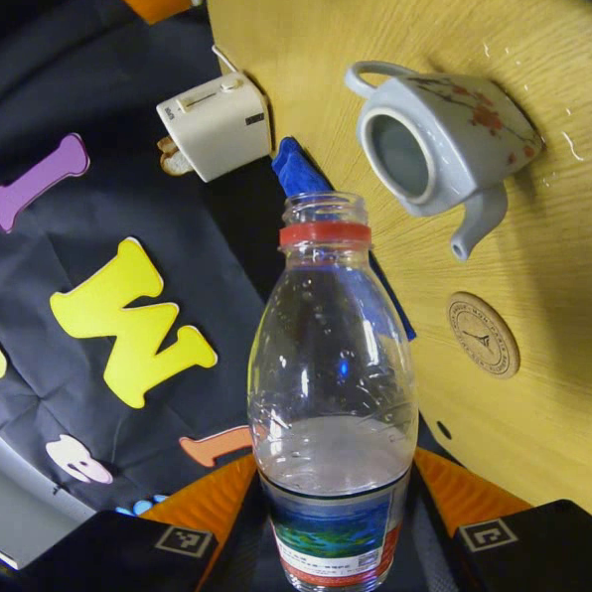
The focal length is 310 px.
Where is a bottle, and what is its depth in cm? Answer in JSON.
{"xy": [333, 405], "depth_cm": 8.6}
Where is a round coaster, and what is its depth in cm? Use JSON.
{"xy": [483, 333], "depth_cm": 32.7}
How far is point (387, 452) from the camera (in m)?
0.090
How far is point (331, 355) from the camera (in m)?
0.088
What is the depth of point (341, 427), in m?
0.087
